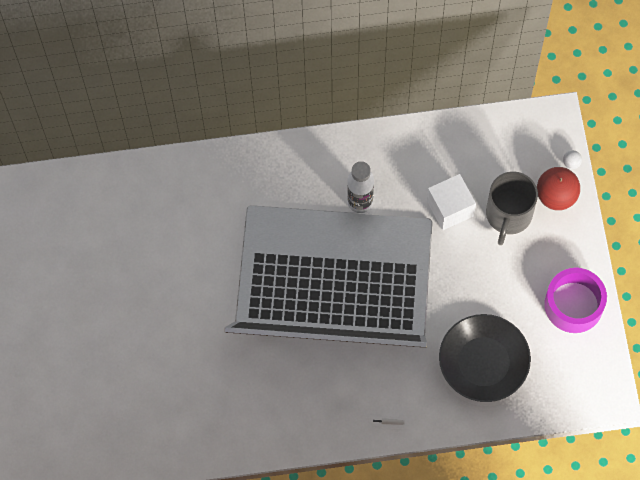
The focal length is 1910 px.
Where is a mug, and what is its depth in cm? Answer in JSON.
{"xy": [511, 203], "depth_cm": 313.3}
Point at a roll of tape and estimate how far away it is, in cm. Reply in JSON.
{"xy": [581, 279], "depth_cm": 306.7}
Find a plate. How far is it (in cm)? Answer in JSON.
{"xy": [484, 358], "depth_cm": 304.1}
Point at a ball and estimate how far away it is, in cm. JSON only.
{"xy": [572, 159], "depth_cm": 313.0}
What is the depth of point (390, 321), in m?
3.06
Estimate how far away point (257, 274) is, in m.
3.09
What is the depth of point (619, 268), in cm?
386.4
